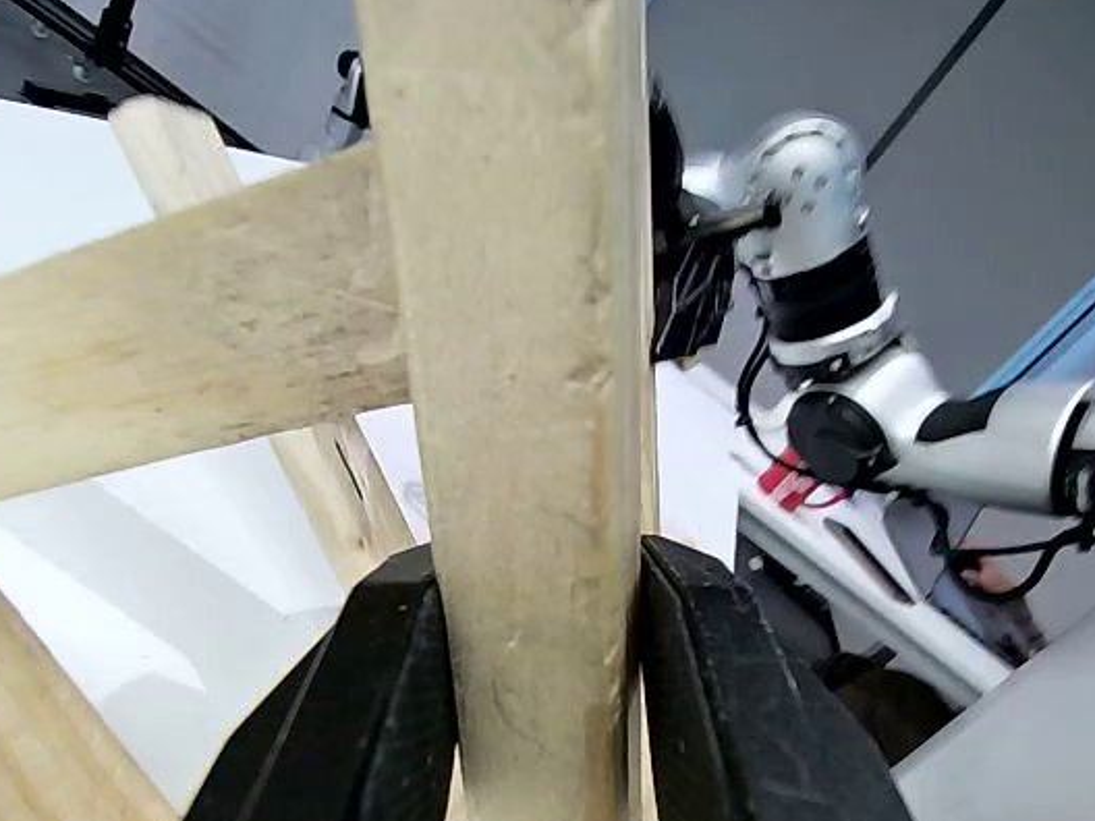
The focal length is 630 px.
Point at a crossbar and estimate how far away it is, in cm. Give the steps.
Position in the image: (154, 349)
Edges: (115, 237), (169, 456)
Size in the image = √((169 − 115)² + (456 − 237)²) = 226 px
True size ≈ 3.1 cm
Depth = focal length × true size ÷ size in the image = 630 × 3.1 ÷ 226 = 8.6 cm
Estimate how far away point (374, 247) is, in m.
0.075
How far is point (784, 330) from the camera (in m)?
0.375
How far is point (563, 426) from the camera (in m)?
0.066
